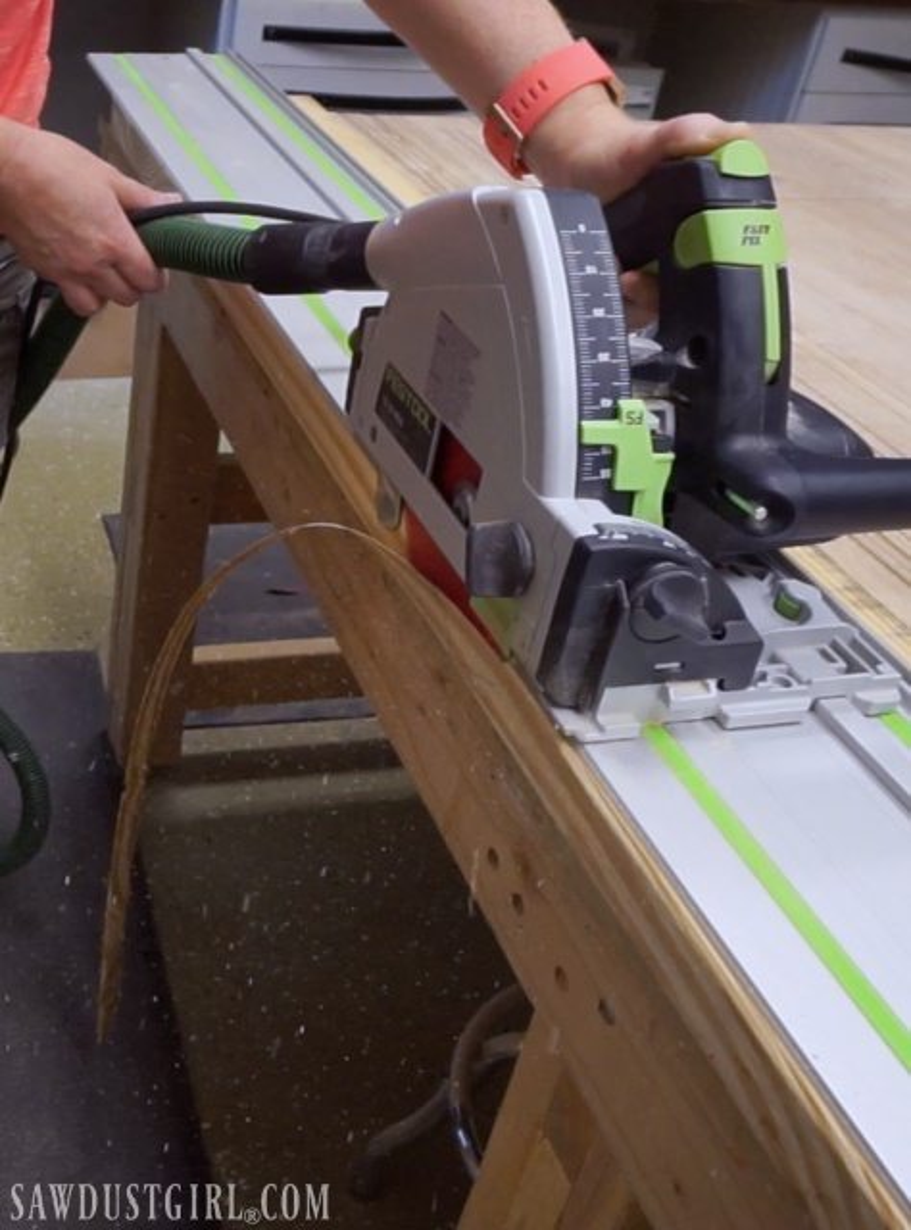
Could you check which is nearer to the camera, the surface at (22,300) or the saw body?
saw body
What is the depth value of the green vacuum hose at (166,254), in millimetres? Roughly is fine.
1284
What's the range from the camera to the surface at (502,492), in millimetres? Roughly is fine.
1070
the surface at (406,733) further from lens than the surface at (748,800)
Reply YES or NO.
YES
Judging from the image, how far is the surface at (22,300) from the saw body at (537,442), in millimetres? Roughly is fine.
669
